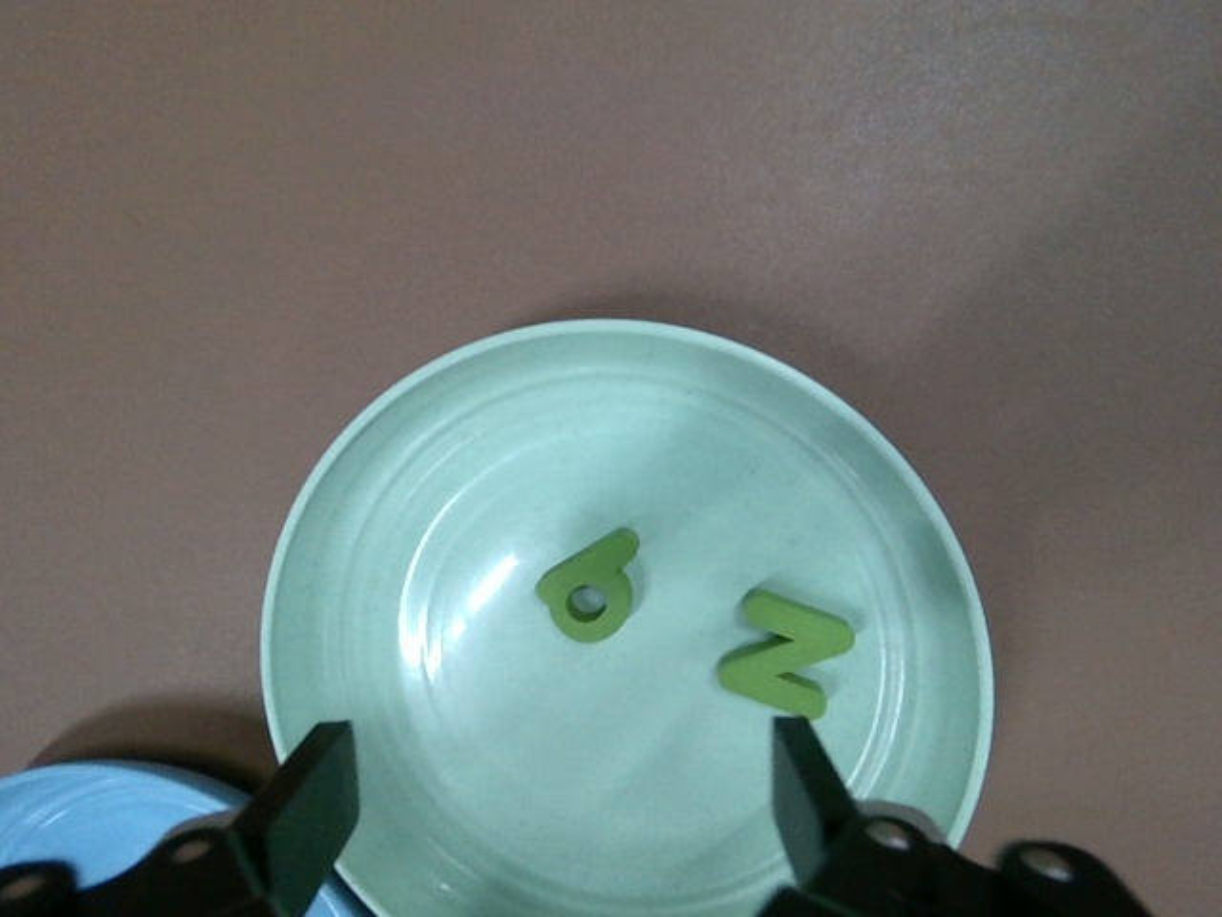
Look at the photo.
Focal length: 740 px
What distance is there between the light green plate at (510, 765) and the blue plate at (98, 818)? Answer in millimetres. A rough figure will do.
147 millimetres
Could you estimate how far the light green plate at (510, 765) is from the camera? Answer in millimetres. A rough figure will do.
228 millimetres
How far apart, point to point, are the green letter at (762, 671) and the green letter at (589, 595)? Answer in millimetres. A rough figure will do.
54 millimetres
